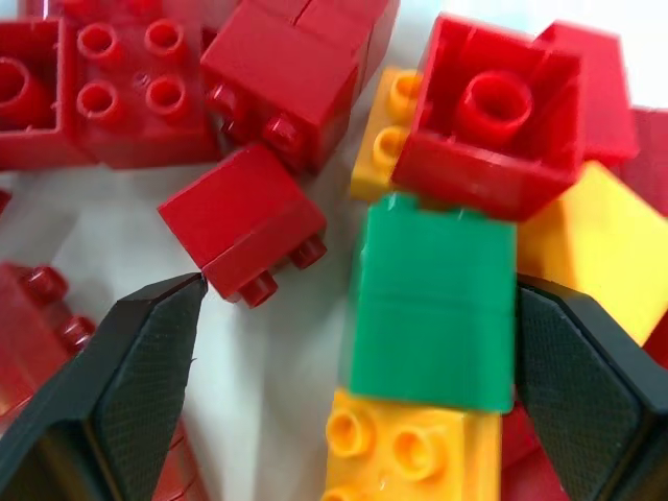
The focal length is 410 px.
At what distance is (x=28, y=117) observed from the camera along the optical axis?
0.096 meters

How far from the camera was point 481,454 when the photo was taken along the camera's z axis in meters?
0.080

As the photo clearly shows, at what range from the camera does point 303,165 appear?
11.3 centimetres

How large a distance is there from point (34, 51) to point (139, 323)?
79 millimetres

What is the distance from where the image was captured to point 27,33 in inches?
3.80

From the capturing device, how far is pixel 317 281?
0.115 meters

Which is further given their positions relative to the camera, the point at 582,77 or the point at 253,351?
the point at 253,351

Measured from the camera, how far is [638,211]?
0.089m

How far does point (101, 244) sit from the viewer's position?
0.376 feet

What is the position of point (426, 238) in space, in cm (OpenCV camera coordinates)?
(2.0, -0.2, 8.6)

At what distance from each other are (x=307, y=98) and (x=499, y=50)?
0.136 ft

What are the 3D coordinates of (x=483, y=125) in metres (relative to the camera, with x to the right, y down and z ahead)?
(0.032, -0.026, 0.084)

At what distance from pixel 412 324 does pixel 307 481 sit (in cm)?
5.5

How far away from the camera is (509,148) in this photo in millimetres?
92

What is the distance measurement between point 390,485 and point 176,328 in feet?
0.168

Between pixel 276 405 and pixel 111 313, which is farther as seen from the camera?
pixel 276 405

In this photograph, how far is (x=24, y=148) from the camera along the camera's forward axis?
99mm

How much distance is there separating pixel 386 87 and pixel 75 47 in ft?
0.250

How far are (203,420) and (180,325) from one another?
3.9 centimetres

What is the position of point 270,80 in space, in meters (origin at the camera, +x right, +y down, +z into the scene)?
(-0.013, -0.037, 0.091)
